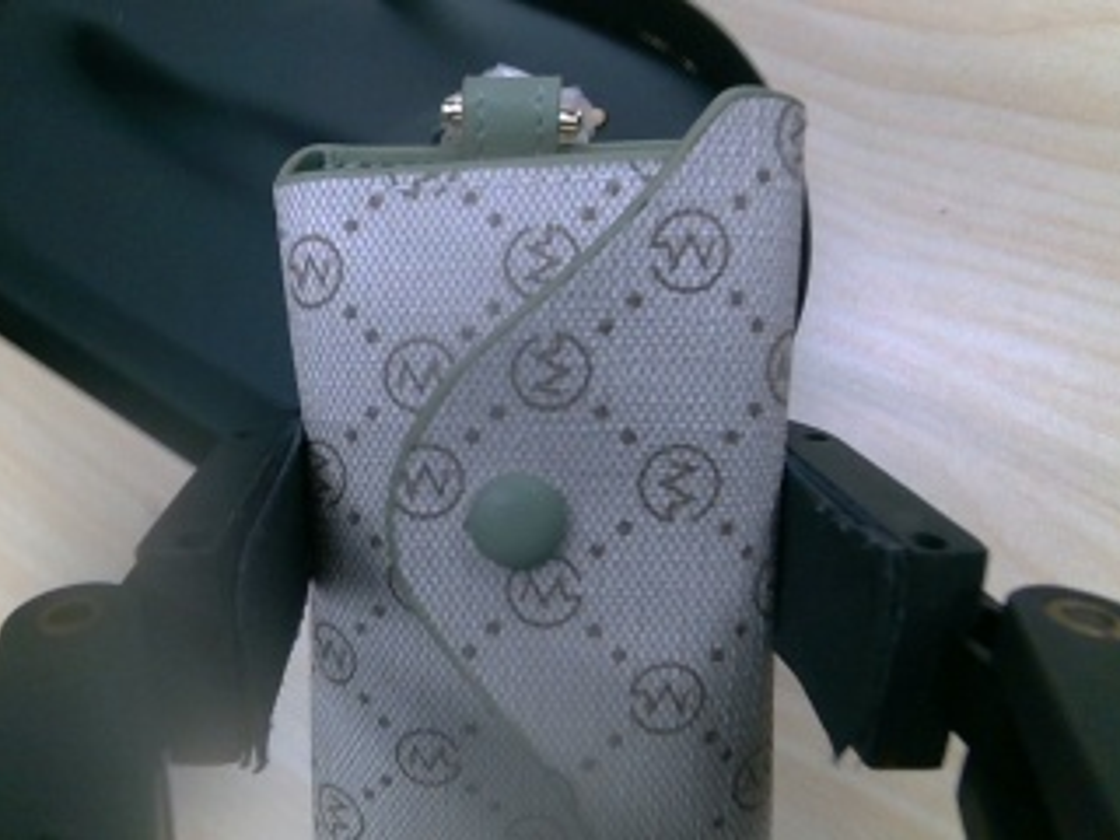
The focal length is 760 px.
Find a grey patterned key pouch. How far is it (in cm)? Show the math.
Position in the image: (540, 285)
Endpoints: (313, 458), (782, 458)
Apparent size = 782 − 313 = 469 px
Actual size ≈ 5.2 cm
Distance from the camera = focal length × actual size / apparent size = 760 × 5.2 / 469 = 8.4 cm
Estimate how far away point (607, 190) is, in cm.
7.7
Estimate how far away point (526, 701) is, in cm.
8.4
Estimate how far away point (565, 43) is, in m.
0.196
